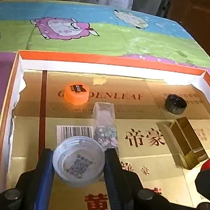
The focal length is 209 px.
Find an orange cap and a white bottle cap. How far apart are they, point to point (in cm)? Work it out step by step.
Orange cap: pixel (76, 93), depth ≈ 24.0 cm
White bottle cap: pixel (79, 164), depth ≈ 11.6 cm
Gap in the image plane ≈ 4.4 cm
Depth gap = 24.0 - 11.6 = 12.4 cm
Distance = √(gap in the image plane² + depth gap²) = √(4.4² + 12.4²) = 13.2 cm
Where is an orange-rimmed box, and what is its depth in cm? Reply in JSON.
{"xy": [116, 62], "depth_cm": 28.5}
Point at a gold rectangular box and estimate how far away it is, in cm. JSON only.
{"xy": [187, 142], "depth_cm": 20.6}
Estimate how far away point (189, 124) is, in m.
0.221
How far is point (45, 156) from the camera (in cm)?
11.2
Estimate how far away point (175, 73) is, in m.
0.304
